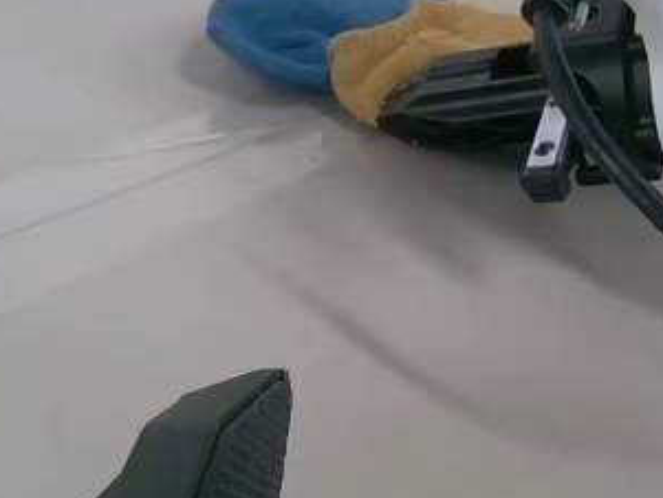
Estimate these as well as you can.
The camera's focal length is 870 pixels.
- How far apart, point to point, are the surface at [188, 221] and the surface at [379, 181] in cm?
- About 6.8 centimetres, straight-line.
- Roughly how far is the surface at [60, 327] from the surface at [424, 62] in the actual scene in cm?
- Just about 16.1 centimetres.
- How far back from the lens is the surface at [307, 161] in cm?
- Somewhere near 31.4 centimetres.
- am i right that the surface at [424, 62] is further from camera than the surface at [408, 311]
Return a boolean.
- true
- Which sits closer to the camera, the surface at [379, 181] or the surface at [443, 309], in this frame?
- Pretty sure it's the surface at [443, 309].
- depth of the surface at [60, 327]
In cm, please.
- Approximately 23.4 centimetres.
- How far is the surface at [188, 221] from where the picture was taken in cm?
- About 28.0 centimetres from the camera.
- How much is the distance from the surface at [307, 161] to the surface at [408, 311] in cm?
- About 8.9 centimetres.
